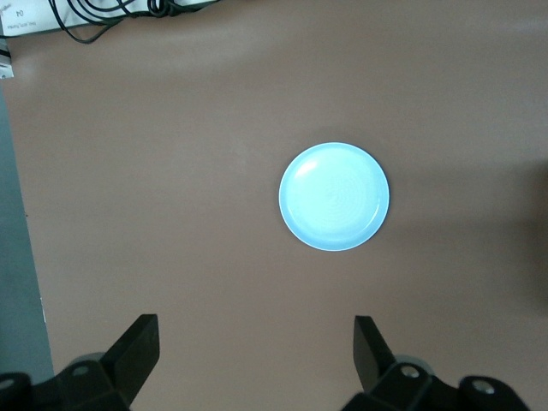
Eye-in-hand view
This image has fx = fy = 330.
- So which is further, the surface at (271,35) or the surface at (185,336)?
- The surface at (185,336)
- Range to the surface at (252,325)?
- 0.647 meters
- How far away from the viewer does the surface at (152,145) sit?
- 0.641 meters
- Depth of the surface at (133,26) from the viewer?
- 0.619 meters
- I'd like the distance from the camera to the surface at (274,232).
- 0.615 meters
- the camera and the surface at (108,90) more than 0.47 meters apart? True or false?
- True
